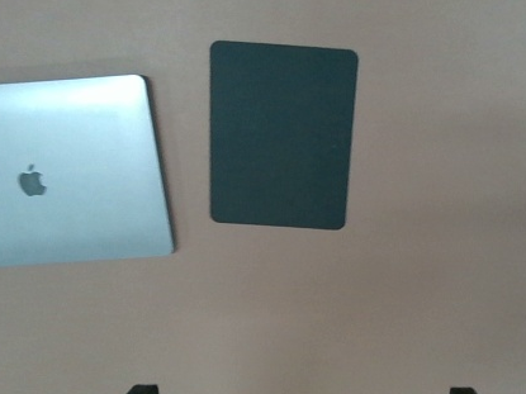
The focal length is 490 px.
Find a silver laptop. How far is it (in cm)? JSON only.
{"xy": [44, 174], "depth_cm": 56.6}
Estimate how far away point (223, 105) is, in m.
0.557
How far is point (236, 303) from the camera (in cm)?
63.0
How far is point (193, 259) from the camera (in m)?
0.611
